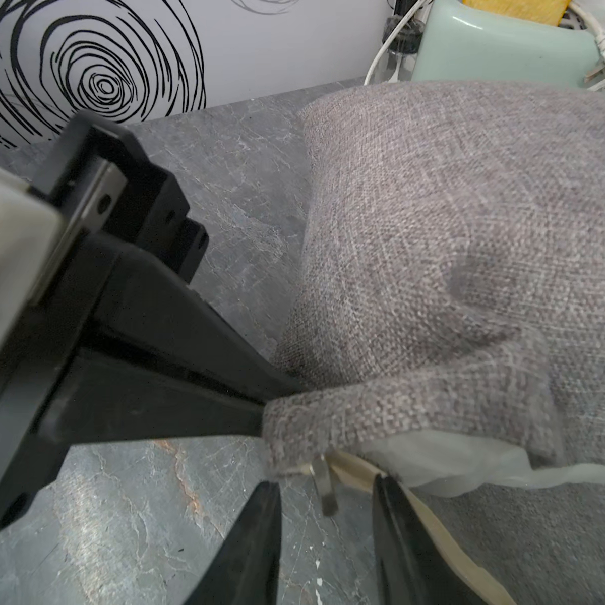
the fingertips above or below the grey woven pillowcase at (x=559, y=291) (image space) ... below
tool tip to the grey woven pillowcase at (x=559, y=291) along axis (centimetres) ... 3.6
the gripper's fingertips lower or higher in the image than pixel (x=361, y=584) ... higher
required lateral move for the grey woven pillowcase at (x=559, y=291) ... right
